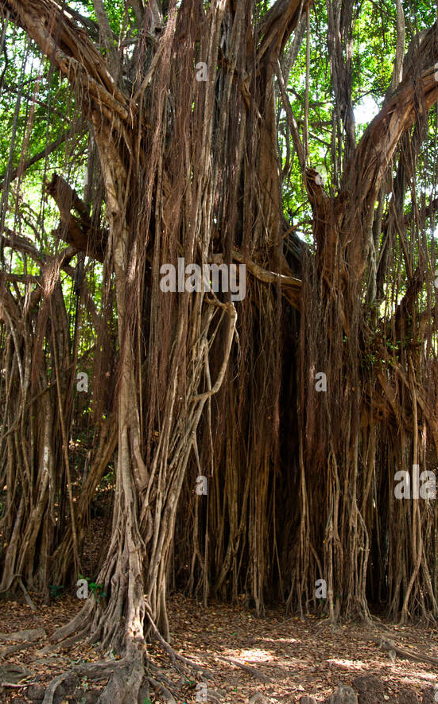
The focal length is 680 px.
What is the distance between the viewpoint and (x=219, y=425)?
4.01 m

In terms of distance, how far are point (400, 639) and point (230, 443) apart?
138 cm

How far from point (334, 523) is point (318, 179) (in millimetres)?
2023

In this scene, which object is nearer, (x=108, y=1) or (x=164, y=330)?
(x=164, y=330)

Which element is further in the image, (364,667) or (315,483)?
(315,483)

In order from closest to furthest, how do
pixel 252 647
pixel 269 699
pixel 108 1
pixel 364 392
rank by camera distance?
pixel 269 699, pixel 252 647, pixel 364 392, pixel 108 1

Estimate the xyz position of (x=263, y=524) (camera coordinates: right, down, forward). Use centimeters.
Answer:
(27, 105, 425)

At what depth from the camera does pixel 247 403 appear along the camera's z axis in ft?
14.1

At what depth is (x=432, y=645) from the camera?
369 cm

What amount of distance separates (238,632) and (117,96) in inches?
111

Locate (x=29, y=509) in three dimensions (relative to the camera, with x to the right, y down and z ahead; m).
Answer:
(-1.15, 0.95, 4.15)

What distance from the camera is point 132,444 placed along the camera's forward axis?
3.26 m

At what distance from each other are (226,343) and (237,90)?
151 cm

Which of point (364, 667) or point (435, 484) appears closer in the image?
point (364, 667)

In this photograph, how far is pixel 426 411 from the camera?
424cm

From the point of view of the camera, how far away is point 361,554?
421 centimetres

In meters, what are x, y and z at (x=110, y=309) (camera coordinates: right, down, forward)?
(-0.57, -0.23, 3.57)

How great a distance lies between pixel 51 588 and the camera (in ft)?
13.3

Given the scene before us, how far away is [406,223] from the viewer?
15.8 feet

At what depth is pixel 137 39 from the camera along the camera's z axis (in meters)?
3.80

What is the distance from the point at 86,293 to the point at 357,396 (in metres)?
1.74

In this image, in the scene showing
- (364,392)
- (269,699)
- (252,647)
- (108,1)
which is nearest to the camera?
(269,699)

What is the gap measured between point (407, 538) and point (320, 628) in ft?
2.72
